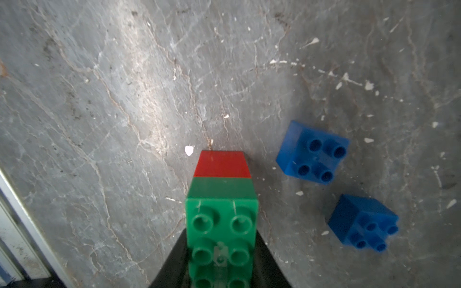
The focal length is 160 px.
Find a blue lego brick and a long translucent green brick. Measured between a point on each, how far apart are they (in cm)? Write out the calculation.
Blue lego brick: pixel (362, 222), depth ≈ 11.8 cm
Long translucent green brick: pixel (221, 200), depth ≈ 6.9 cm
Difference in the image plane ≈ 10.8 cm
Depth difference = 11.8 - 6.9 = 4.9 cm
Distance = sqrt(difference in the image plane^2 + depth difference^2) = sqrt(10.8^2 + 4.9^2) = 11.9 cm
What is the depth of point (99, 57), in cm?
10.4
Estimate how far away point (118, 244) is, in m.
0.153
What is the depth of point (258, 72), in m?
0.105
